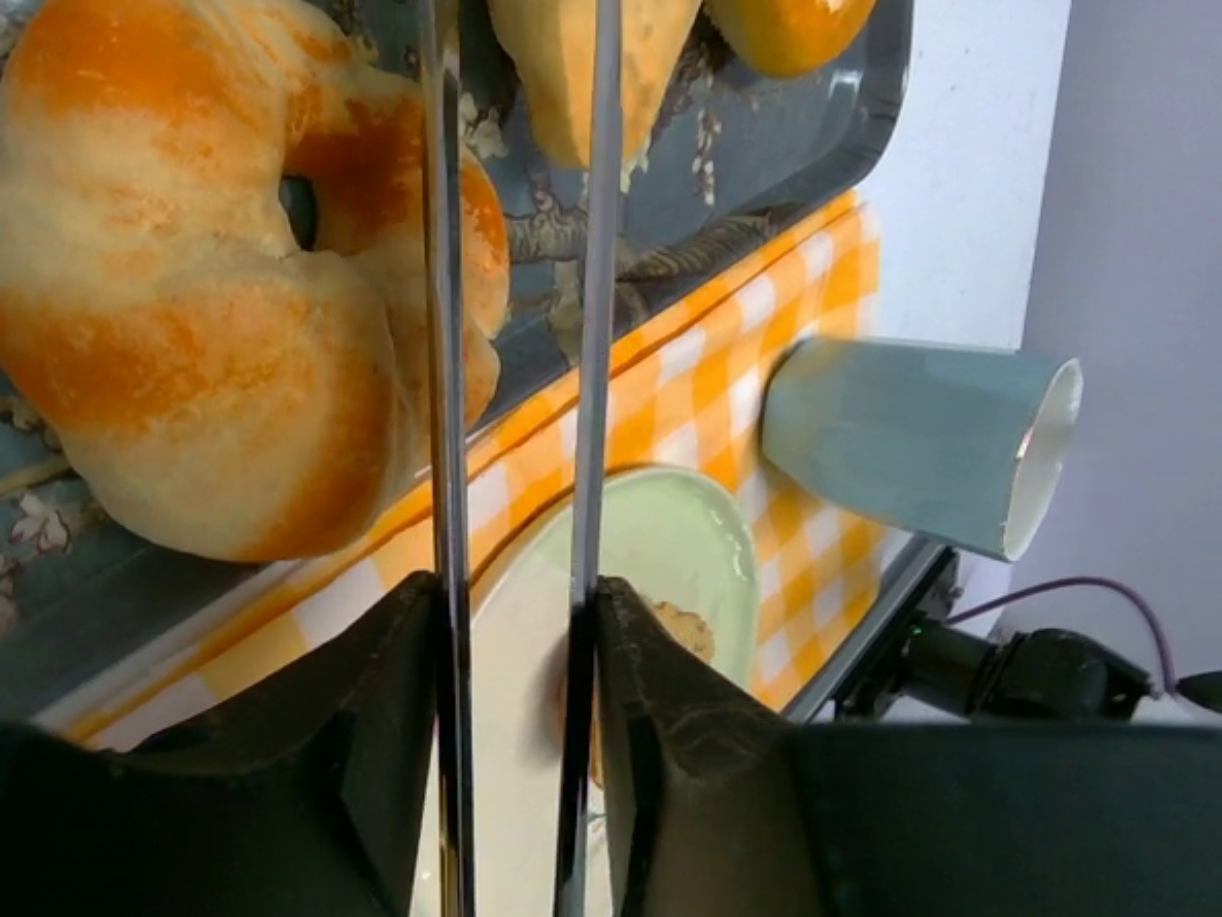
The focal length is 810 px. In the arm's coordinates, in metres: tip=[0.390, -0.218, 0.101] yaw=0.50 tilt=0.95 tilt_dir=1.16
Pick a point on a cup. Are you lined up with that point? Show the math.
Cup: pixel (936, 442)
Going straight down, the gripper lands at: (290, 494)
Gap right in the image ≈ 0.222 m
Gap up in the image ≈ -0.019 m, ignoring height (the point only appears above the landing spot because of the viewpoint)
Image right, in the arm's axes = (cos(yaw), sin(yaw)) = (cos(0.50), sin(0.50)) = (0.878, 0.479)
Image up, in the arm's axes = (-sin(yaw), cos(yaw)) = (-0.479, 0.878)
Move = gap right * image right + gap up * image up = 0.222 * (0.878, 0.479) + (-0.019) * (-0.479, 0.878) = (0.204, 0.090) m
New position = tip + move = (0.390, -0.218) + (0.204, 0.090) = (0.594, -0.128) m
Length of the move = sqrt(0.204^2 + 0.090^2) = 0.223 m
Lined up (within 0.02 m)? 0.223 >= 0.02, so no
